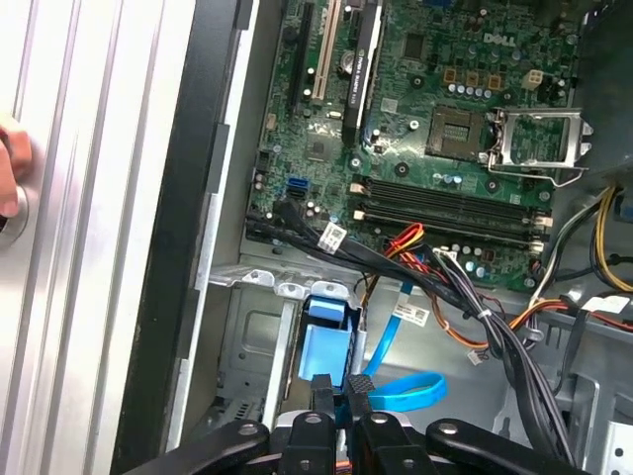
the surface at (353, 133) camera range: 0.27 m
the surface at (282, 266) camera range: 0.34 m
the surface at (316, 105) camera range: 0.33 m
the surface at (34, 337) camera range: 0.36 m
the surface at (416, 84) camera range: 0.33 m
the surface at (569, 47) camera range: 0.32 m
